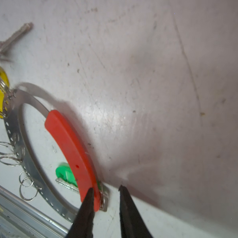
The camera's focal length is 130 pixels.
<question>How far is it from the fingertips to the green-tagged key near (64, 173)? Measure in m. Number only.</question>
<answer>0.044</answer>
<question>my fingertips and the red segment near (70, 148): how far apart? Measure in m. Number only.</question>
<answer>0.038</answer>
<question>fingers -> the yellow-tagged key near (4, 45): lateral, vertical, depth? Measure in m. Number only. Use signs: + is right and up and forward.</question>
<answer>-0.070, +0.089, +0.048</answer>
